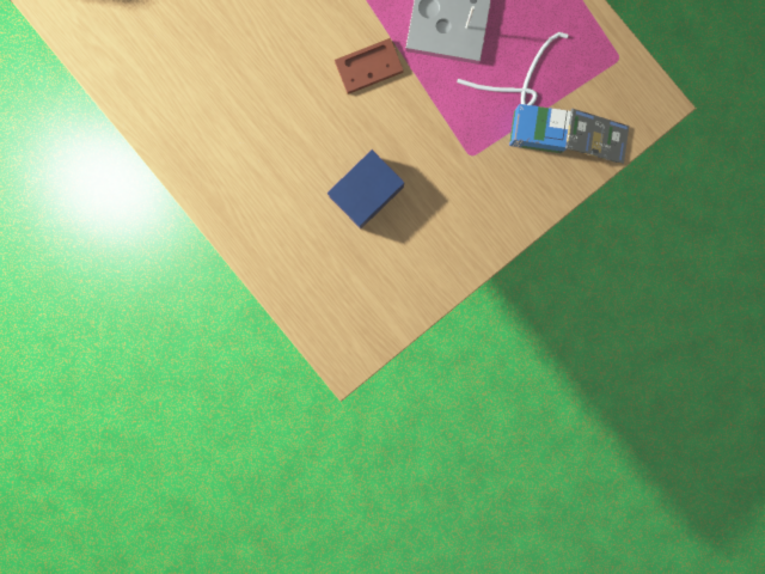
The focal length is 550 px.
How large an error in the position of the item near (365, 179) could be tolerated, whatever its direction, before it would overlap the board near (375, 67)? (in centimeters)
11.0 centimetres
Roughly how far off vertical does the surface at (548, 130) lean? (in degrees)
90°
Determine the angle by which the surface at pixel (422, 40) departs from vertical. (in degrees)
90°
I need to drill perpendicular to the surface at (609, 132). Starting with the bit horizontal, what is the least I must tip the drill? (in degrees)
70°
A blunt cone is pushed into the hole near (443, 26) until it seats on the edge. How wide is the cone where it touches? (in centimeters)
2.5 centimetres
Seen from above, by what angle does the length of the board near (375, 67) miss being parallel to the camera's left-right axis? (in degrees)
21°
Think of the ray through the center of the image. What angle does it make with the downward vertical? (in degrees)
1°
